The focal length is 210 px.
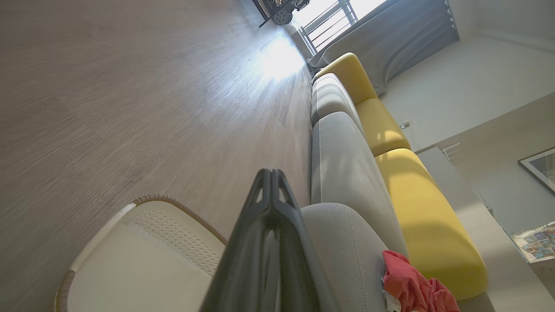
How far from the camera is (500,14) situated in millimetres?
2498

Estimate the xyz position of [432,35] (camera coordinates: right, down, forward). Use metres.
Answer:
(2.388, -1.741, 3.126)

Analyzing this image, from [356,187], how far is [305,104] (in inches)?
51.17

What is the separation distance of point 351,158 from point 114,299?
1121mm

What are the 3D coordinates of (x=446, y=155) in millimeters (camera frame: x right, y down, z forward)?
(1638, 54, 1991)

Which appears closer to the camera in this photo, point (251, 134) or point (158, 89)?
point (158, 89)

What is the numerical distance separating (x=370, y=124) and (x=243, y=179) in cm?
191.5

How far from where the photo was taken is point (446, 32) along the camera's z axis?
3.100 metres

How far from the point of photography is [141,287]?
1.216 feet

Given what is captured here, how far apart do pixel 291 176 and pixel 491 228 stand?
1.282m

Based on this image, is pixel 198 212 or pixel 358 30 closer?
pixel 198 212

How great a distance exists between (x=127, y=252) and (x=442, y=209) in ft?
5.018

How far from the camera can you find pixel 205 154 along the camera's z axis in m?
0.720

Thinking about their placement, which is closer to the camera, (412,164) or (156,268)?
(156,268)

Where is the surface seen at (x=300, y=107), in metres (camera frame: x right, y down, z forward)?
(0.228, -0.386, 1.958)

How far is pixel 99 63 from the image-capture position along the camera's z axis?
1.816ft

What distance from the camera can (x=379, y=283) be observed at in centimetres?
49.5

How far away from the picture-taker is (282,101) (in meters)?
1.611

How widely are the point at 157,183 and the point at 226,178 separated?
0.250m

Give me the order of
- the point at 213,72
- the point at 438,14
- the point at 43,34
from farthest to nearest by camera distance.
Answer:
the point at 438,14 → the point at 213,72 → the point at 43,34

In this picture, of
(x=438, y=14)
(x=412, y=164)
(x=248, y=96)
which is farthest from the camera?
(x=438, y=14)

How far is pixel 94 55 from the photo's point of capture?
55.0 cm

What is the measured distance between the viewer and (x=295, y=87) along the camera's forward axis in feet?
7.070
